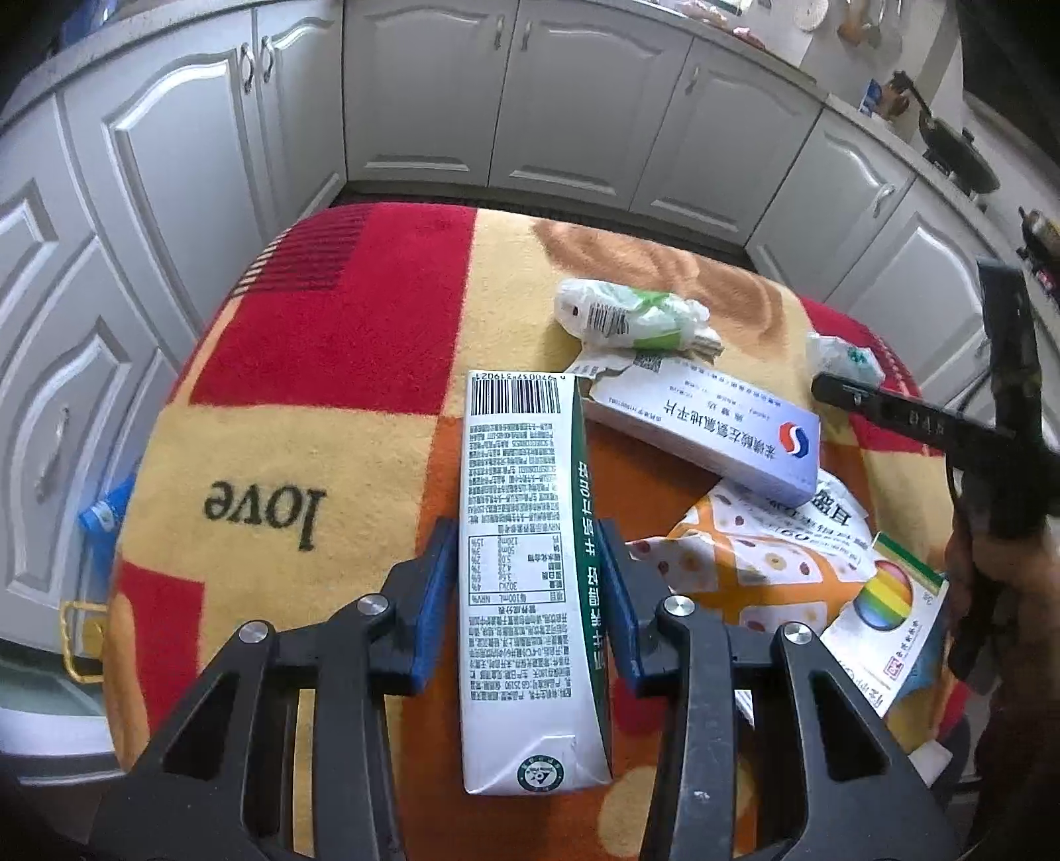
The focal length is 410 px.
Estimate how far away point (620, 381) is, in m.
0.17
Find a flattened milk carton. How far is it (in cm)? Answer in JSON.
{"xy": [524, 563], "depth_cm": 10.1}
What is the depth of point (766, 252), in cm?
110.2
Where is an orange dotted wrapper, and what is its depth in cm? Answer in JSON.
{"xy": [749, 570], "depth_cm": 11.2}
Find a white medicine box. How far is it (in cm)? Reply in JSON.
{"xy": [713, 431], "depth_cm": 15.7}
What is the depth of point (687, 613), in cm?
7.6
